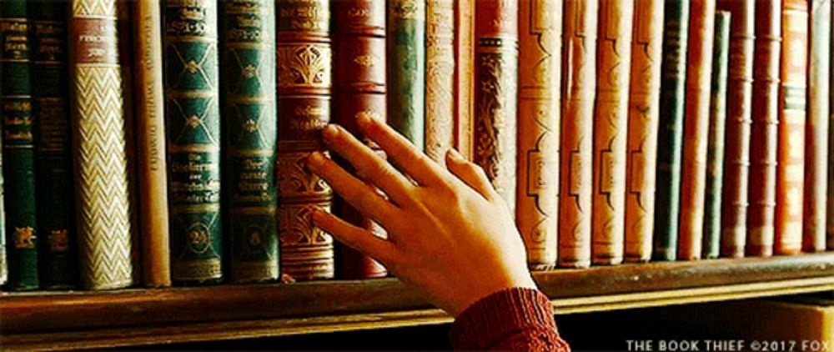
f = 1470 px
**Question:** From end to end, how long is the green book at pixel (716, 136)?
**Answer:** My estimate is 0.195 m.

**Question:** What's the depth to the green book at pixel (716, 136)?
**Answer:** Somewhere near 1.168 m.

